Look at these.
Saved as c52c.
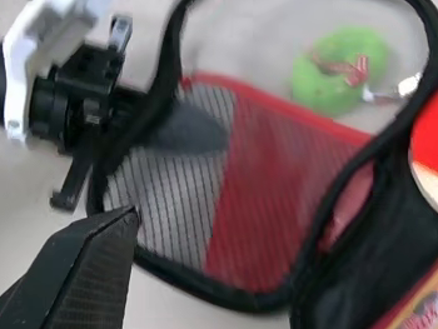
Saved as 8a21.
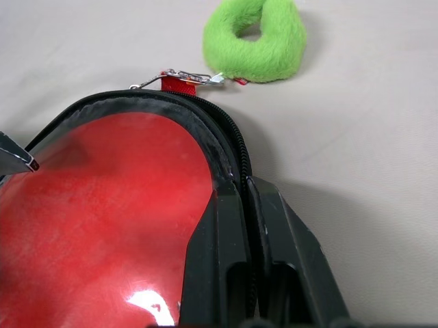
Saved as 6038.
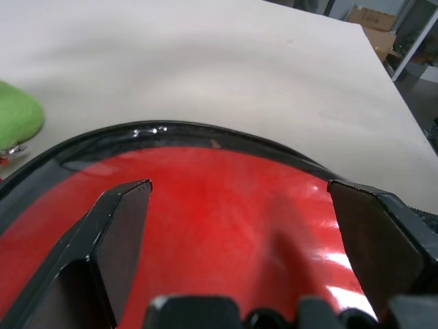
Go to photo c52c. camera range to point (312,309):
23.1 centimeters
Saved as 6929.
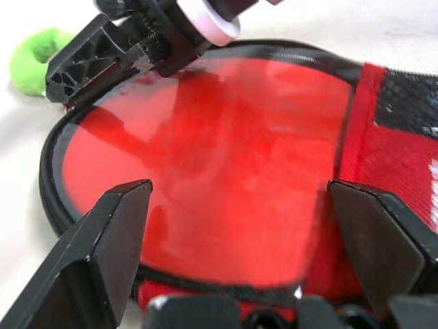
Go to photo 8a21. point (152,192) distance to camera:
11.2 centimeters
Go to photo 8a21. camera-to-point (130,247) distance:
10.4 centimeters
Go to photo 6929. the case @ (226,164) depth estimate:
12.5 centimeters
